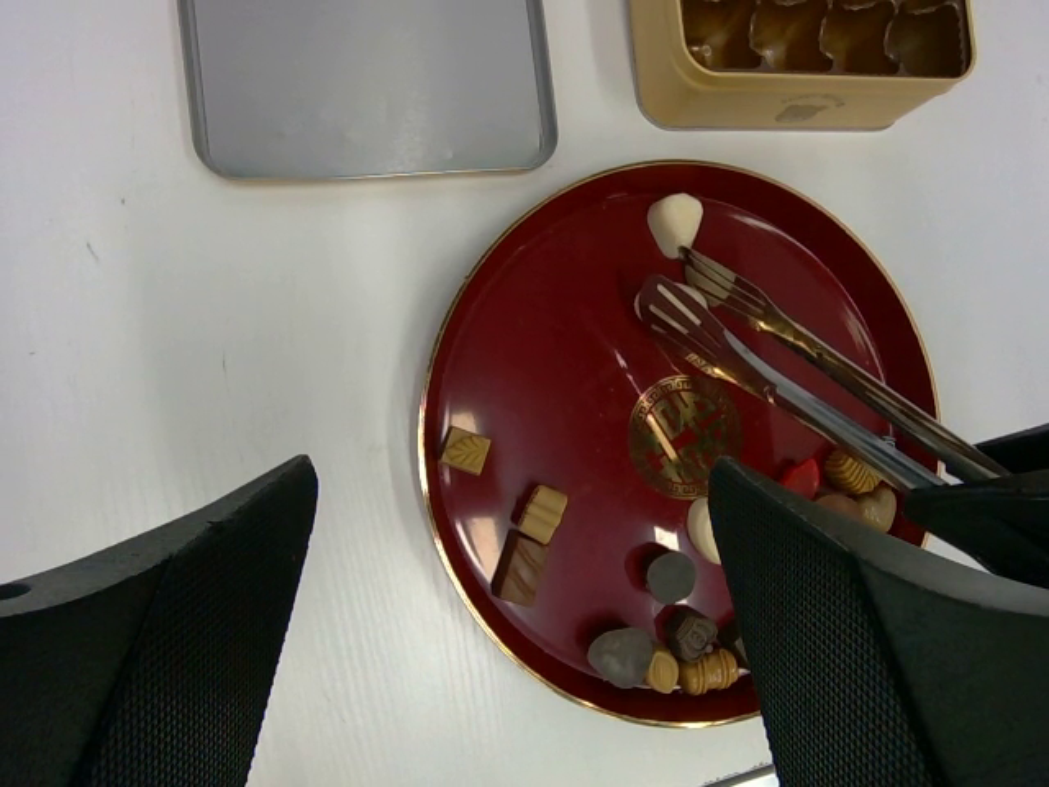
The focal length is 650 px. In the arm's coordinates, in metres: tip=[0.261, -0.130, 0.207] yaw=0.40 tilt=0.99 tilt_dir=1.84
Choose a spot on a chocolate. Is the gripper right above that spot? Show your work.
Chocolate: pixel (518, 573)
Going straight down, the gripper lands at: (442, 469)
Error right in the image: about 0.039 m
Error up in the image: about -0.052 m
Image right, in the arm's axes = (cos(yaw), sin(yaw)) = (cos(0.40), sin(0.40)) = (0.921, 0.389)
Image up, in the arm's axes = (-sin(yaw), cos(yaw)) = (-0.389, 0.921)
Move = error right * image right + error up * image up = 0.039 * (0.921, 0.389) + (-0.052) * (-0.389, 0.921) = (0.056, -0.033) m
New position = tip + move = (0.261, -0.130) + (0.056, -0.033) = (0.317, -0.163) m
Length of the move = sqrt(0.056^2 + (-0.033)^2) = 0.065 m
Lined up (within 0.02 m)? 0.065 >= 0.02, so no
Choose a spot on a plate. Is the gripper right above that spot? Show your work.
Plate: pixel (548, 368)
Going straight down, the gripper lands at: (442, 469)
Error right in the image: about 0.057 m
Error up in the image: about 0.054 m
Image right, in the arm's axes = (cos(yaw), sin(yaw)) = (cos(0.40), sin(0.40)) = (0.921, 0.389)
Image up, in the arm's axes = (-sin(yaw), cos(yaw)) = (-0.389, 0.921)
Move = error right * image right + error up * image up = 0.057 * (0.921, 0.389) + 0.054 * (-0.389, 0.921) = (0.031, 0.072) m
New position = tip + move = (0.261, -0.130) + (0.031, 0.072) = (0.292, -0.058) m
Length of the move = sqrt(0.031^2 + 0.072^2) = 0.078 m
Lined up (within 0.02 m)? 0.078 >= 0.02, so no
